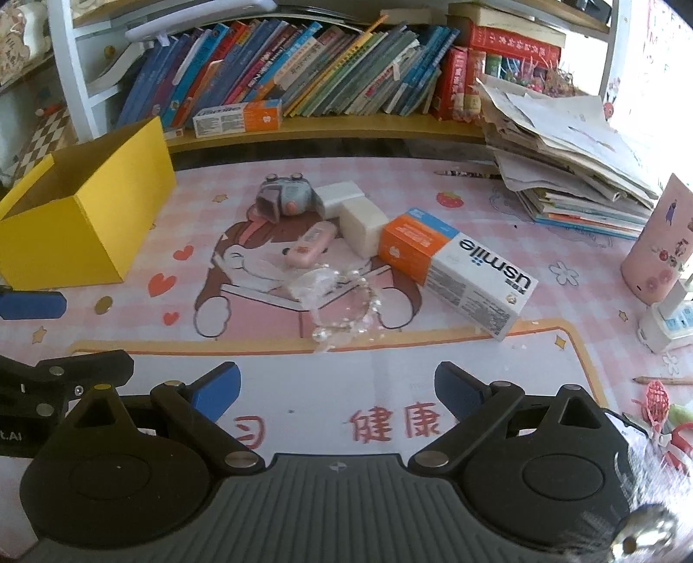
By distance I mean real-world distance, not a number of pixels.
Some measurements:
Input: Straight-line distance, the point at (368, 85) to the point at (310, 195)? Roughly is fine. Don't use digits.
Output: Twenty-eight centimetres
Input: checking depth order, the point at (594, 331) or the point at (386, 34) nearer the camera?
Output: The point at (594, 331)
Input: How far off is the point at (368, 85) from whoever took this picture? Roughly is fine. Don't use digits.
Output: Forty-seven centimetres
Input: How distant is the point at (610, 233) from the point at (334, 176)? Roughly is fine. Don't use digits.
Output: Forty-four centimetres
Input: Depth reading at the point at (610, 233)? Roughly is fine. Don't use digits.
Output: Thirty-six centimetres
